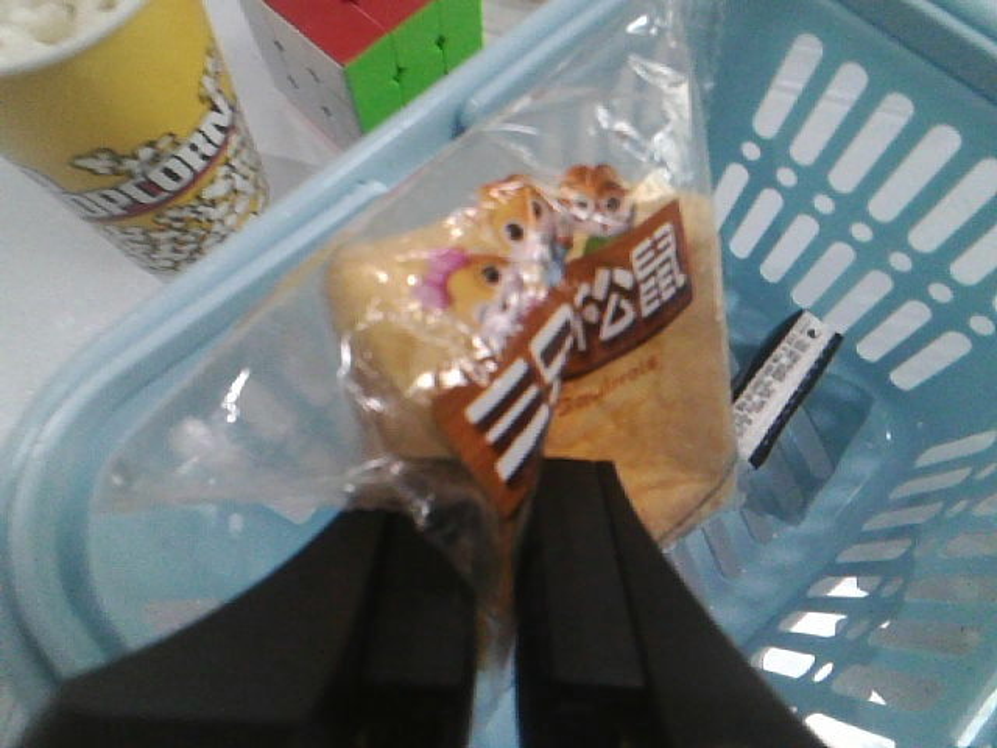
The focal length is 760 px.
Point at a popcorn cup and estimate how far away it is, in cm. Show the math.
Position in the image: (119, 116)
Endpoints: (46, 186), (233, 93)
Apparent span = √((233 − 46)² + (186 − 93)²) = 209 px
Physical span ≈ 8.7 cm
Distance from the camera = focal length × physical span / apparent span = 760 × 8.7 / 209 = 31.6 cm
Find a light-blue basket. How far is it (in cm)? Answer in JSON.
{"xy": [846, 572], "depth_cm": 30.6}
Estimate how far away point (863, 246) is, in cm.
31.6
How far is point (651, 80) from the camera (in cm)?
14.1
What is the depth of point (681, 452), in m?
0.155
